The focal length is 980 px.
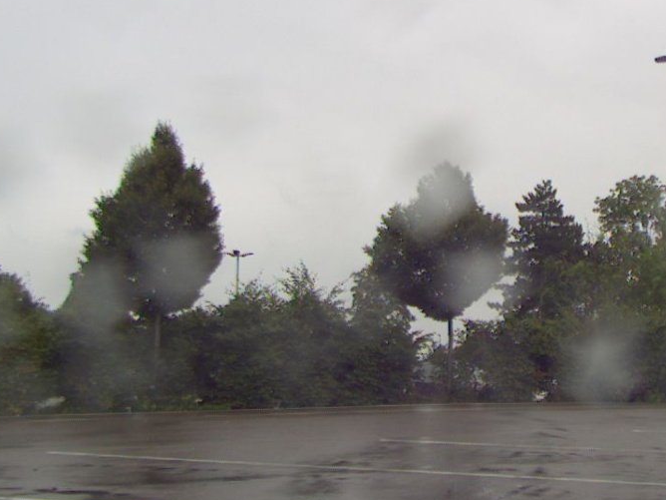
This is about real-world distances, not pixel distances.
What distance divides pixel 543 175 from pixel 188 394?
4660cm

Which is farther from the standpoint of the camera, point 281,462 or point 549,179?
point 549,179

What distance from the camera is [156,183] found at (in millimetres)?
23406

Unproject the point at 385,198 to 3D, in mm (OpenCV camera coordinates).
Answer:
(1488, -1350, 27262)

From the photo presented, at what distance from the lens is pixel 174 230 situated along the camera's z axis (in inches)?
923

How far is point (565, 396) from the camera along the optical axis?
26.9 metres

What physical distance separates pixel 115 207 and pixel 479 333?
9.97 m

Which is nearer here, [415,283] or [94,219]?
[94,219]

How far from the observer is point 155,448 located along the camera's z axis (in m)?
13.5

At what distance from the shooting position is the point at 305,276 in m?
26.0

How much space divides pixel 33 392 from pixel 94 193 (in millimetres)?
5035

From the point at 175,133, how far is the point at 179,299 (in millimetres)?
3867

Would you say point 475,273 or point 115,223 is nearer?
point 115,223

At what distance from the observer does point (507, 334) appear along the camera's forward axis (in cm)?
2714

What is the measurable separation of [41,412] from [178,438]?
30.7 ft

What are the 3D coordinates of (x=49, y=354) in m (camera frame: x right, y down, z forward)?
(-6.35, 2.32, 23.10)

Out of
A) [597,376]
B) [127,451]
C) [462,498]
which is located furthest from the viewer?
[597,376]

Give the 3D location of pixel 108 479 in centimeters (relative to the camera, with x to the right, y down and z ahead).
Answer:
(-509, 506, 2293)

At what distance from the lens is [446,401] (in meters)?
26.3

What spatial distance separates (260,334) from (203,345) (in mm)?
1382

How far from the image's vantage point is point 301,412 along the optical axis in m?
24.6

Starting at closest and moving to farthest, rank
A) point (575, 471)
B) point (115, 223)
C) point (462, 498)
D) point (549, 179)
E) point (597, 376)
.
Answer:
1. point (575, 471)
2. point (115, 223)
3. point (462, 498)
4. point (597, 376)
5. point (549, 179)

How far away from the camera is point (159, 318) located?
80.2ft
